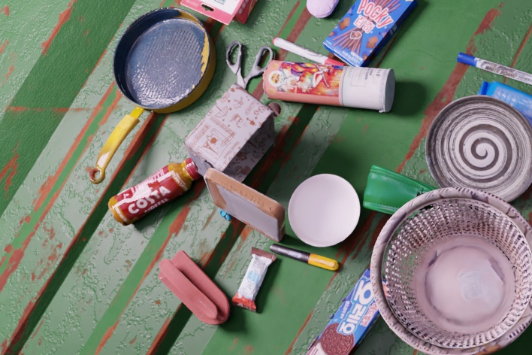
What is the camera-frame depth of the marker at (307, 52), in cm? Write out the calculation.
Opposite edges: (273, 38), (343, 66)
True size across the view ≈ 13.2 cm
Size in pixels = √((343 - 273)² + (66 - 38)²) = 75 px
Focal length ≈ 690 px
Distance = focal length · true size / size in pixels = 690 · 13.2 / 75 = 121.4 cm
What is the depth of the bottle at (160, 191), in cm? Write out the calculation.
Opposite edges: (113, 216), (196, 167)
True size across the view ≈ 17.1 cm
Size in pixels = √((196 - 113)² + (216 - 167)²) = 96 px
Distance = focal length · true size / size in pixels = 690 · 17.1 / 96 = 122.9 cm
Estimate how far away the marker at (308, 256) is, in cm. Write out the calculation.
Opposite edges: (269, 246), (339, 267)
True size across the view ≈ 12.1 cm
Size in pixels = √((339 - 269)² + (267 - 246)²) = 73 px
Distance = focal length · true size / size in pixels = 690 · 12.1 / 73 = 114.4 cm
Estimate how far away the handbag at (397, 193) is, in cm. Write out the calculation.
Opposite edges: (370, 168), (433, 189)
True size across the view ≈ 10.2 cm
Size in pixels = √((433 - 370)² + (189 - 168)²) = 66 px
Distance = focal length · true size / size in pixels = 690 · 10.2 / 66 = 106.6 cm
